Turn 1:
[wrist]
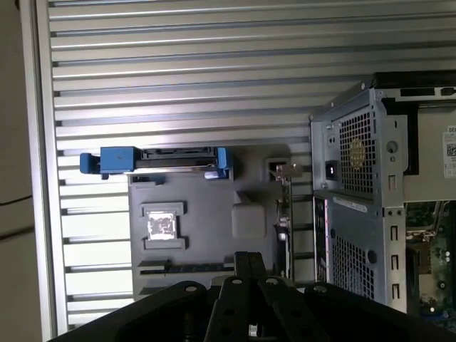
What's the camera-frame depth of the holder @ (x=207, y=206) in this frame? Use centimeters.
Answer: 37 centimetres
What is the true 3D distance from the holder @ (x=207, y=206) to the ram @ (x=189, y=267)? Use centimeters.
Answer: 8 centimetres
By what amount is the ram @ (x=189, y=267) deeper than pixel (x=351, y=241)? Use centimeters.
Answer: 10 centimetres
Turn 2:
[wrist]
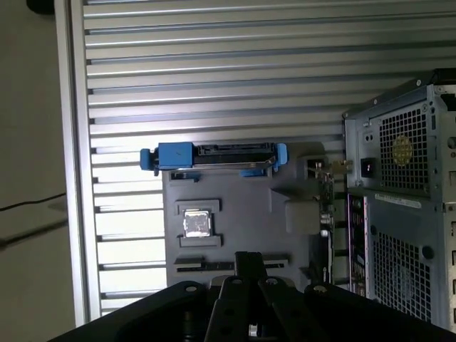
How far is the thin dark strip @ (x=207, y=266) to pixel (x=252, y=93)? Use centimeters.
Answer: 24 centimetres
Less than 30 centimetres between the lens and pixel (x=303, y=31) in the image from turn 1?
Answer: no
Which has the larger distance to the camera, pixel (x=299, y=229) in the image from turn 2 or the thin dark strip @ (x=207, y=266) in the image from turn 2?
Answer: the thin dark strip @ (x=207, y=266) in the image from turn 2
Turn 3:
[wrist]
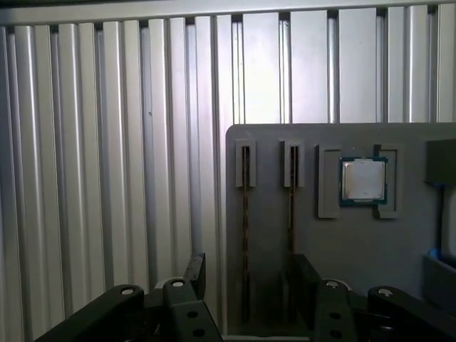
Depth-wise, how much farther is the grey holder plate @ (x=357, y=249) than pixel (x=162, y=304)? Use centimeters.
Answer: 13 centimetres
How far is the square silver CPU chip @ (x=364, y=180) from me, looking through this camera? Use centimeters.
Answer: 21 centimetres
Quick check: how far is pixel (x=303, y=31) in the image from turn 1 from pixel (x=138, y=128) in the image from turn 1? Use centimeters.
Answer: 26 centimetres
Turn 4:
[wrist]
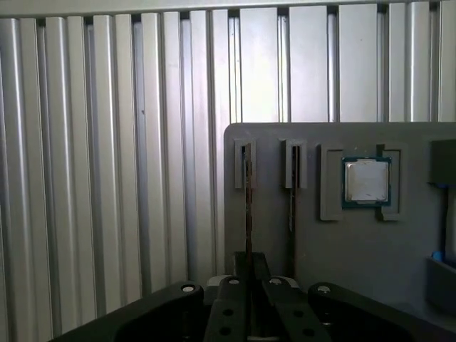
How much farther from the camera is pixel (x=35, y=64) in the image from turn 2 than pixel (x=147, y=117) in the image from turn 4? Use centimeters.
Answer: 92 centimetres
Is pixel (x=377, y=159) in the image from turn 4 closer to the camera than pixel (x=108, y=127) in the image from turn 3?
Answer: yes
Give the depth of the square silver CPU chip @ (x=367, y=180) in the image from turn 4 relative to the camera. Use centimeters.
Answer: 21 centimetres
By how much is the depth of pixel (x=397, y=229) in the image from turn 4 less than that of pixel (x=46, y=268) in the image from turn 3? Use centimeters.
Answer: 3 centimetres
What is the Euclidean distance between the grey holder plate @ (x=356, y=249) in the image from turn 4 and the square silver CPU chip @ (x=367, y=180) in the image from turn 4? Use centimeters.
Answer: 6 centimetres
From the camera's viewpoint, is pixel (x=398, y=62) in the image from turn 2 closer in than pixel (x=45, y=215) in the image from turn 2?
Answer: yes
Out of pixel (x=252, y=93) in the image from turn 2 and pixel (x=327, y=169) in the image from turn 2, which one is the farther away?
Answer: pixel (x=252, y=93) in the image from turn 2
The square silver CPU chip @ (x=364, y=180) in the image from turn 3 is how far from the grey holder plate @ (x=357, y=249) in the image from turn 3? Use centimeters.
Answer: 6 centimetres
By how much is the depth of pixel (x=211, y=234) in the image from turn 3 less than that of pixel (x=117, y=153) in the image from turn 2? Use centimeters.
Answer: 14 centimetres
